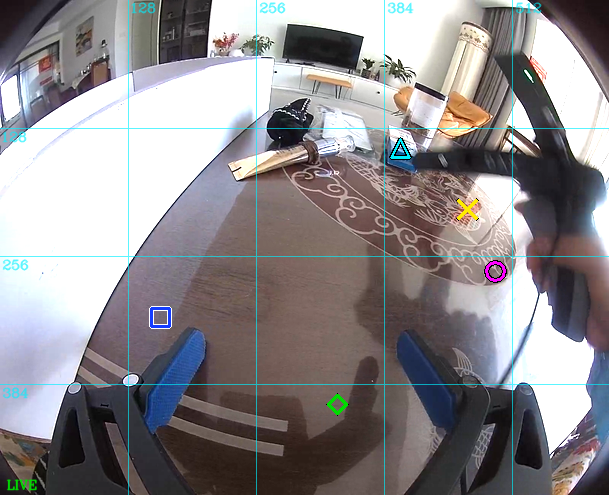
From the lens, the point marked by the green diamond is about 0.106 m away.
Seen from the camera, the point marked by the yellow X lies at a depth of 0.254 m.
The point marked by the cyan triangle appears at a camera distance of 0.260 m.
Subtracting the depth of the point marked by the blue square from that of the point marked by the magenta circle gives 0.069 m.
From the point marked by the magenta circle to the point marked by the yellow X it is 0.107 m.
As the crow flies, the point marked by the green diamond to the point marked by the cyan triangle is 0.295 m.
